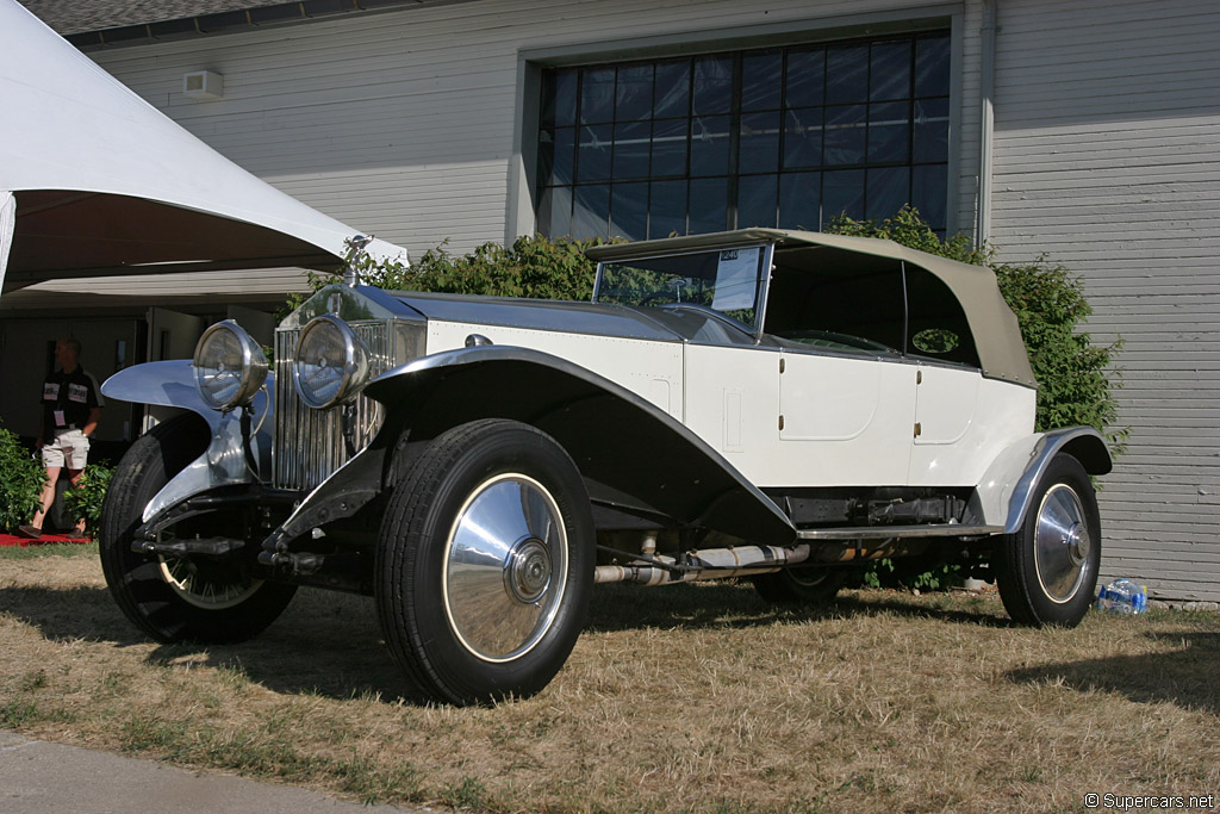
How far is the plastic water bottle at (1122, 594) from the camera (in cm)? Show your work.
Opposite edges: (1098, 596), (1147, 596)
Physical size: about 32.2 cm
Apparent size = 1147 - 1098 = 49 px
Focal length: about 1110 px
Depth = focal length * physical size / apparent size = 1110 * 32.2 / 49 = 729.4 cm
